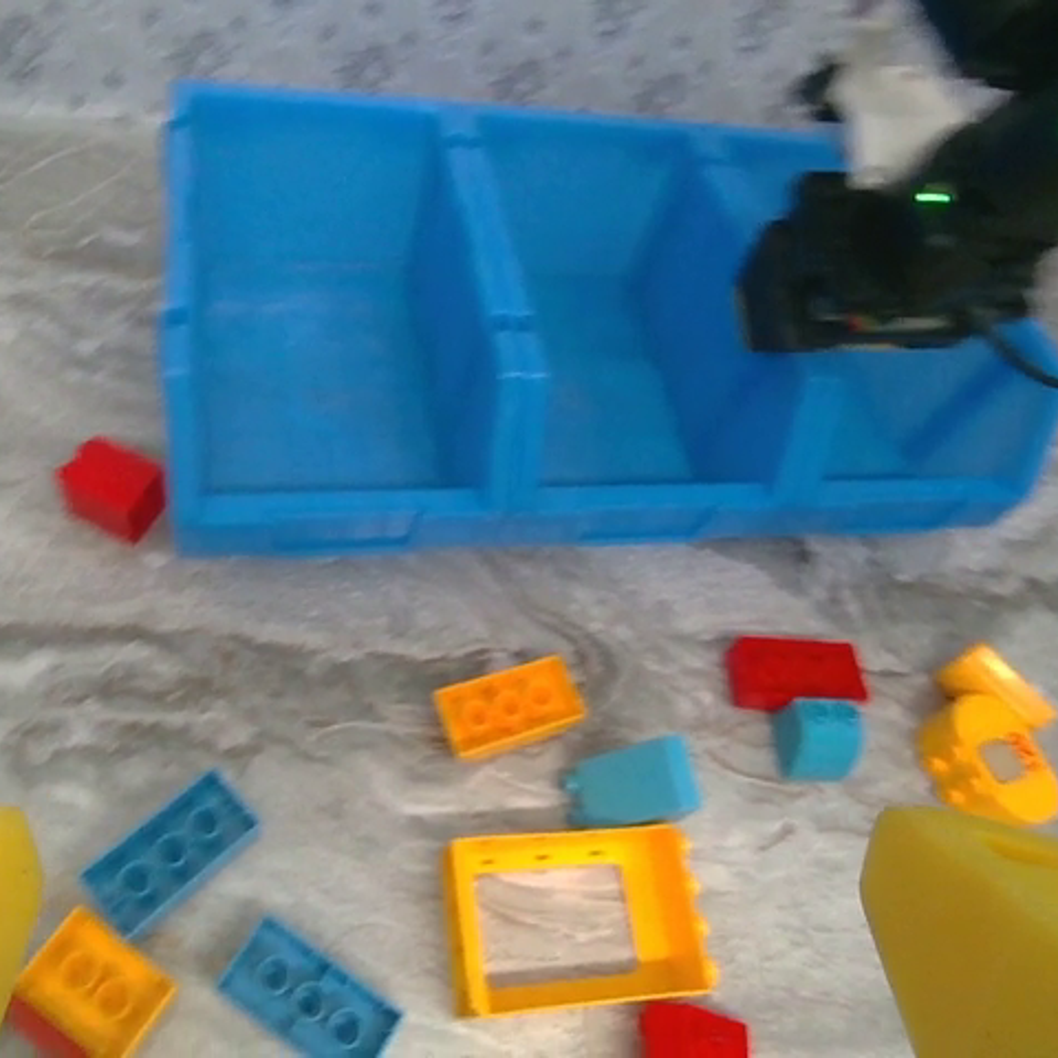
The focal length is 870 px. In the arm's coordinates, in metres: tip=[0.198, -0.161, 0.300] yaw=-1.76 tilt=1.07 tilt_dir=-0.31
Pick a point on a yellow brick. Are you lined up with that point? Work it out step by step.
Yellow brick: at (505, 710)
Going straight down, the gripper lands at: (293, 1049)
Gap right in the image: about 0.082 m
Gap up in the image: about 0.134 m
Image right, in the arm's axes = (cos(yaw), sin(yaw)) = (cos(-1.76), sin(-1.76)) = (-0.188, -0.982)
Image up, in the arm's axes = (-sin(yaw), cos(yaw)) = (0.982, -0.188)
Move = gap right * image right + gap up * image up = 0.082 * (-0.188, -0.982) + 0.134 * (0.982, -0.188) = (0.116, -0.106) m
New position = tip + move = (0.198, -0.161) + (0.116, -0.106) = (0.314, -0.267) m
Distance to move = sqrt(0.116^2 + (-0.106)^2) = 0.157 m
Lined up (within 0.02 m)? 0.157 >= 0.02, so no
